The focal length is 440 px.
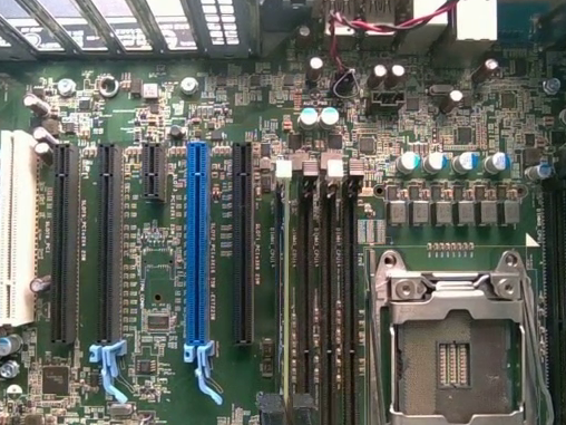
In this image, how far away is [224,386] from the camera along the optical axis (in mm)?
197

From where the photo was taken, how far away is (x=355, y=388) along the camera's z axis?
19.7cm

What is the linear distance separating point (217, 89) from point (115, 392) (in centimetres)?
14.5

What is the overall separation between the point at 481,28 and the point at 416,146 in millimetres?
55

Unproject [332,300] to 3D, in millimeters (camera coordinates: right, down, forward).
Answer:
(23, 41, 202)

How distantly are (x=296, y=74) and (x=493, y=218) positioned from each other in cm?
11.3

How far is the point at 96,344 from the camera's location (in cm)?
18.9

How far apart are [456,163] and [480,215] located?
27 millimetres

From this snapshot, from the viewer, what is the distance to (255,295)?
202mm

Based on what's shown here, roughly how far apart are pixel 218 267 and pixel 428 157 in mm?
109

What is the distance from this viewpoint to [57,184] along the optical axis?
0.643ft

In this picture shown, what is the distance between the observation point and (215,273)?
0.665 ft

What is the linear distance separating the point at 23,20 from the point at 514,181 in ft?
0.749

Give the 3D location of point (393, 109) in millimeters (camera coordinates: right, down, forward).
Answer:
(52, -48, 210)

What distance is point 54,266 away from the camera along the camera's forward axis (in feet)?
0.633

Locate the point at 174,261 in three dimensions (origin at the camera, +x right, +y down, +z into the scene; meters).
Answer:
(-0.051, 0.023, 0.203)

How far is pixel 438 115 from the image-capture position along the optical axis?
0.214 m

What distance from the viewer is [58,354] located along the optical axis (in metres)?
0.196
